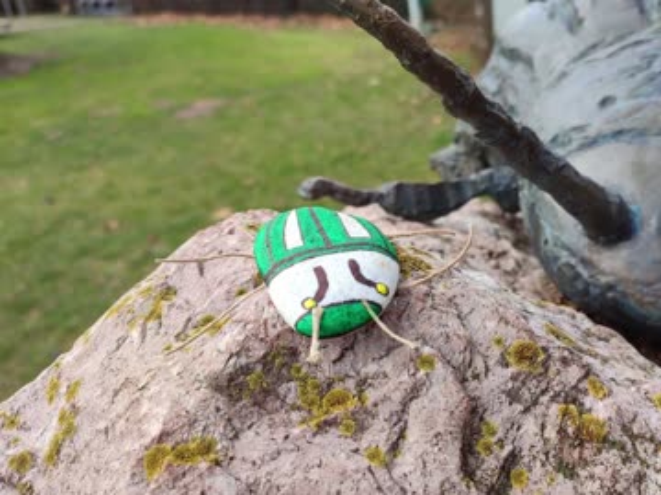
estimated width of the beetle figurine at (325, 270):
2in
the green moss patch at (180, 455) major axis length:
1in
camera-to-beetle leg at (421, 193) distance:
27in
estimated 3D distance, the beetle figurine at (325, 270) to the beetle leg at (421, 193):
8in
